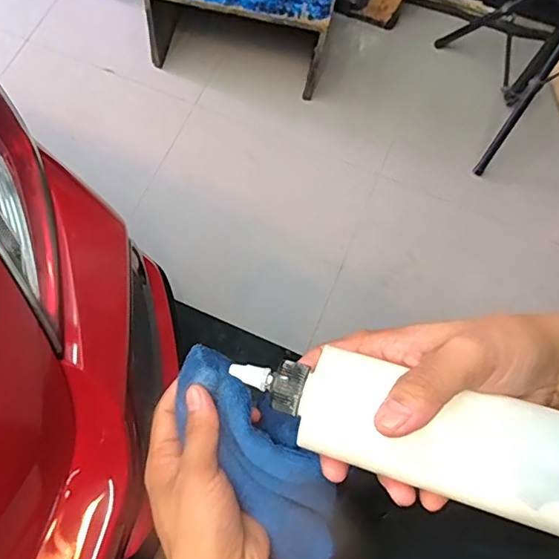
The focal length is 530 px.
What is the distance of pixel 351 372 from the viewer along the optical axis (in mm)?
303

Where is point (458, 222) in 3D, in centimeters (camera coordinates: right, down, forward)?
(50.8, -16.1, 161.3)

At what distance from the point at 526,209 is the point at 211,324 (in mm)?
978

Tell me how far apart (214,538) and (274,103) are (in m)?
1.504

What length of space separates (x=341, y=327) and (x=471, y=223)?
20.96 inches

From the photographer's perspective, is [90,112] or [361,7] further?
[361,7]

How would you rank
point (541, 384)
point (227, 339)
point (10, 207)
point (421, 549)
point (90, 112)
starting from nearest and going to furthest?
point (541, 384)
point (421, 549)
point (10, 207)
point (227, 339)
point (90, 112)

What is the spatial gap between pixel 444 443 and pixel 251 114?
147.1 cm

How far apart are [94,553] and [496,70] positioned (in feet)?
5.800

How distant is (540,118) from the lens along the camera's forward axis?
1706 millimetres

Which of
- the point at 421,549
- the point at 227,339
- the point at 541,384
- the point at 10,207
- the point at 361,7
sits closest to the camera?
the point at 541,384

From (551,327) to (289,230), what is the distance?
1246 millimetres

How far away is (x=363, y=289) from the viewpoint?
4.778 feet

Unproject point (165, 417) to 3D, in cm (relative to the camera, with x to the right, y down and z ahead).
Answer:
(-8.0, 9.7, 35.6)

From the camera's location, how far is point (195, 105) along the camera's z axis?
1.624 meters

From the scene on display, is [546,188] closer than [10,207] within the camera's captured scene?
No

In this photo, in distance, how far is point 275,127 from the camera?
63.70 inches

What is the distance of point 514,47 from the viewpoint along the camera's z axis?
1.806 metres

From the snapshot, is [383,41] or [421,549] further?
[383,41]

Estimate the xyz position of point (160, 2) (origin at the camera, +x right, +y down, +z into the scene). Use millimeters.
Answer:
(-323, -735, 1411)

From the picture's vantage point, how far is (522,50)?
181.4 centimetres

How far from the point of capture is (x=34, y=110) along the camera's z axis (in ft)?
5.059

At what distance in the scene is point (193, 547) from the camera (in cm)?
29.7
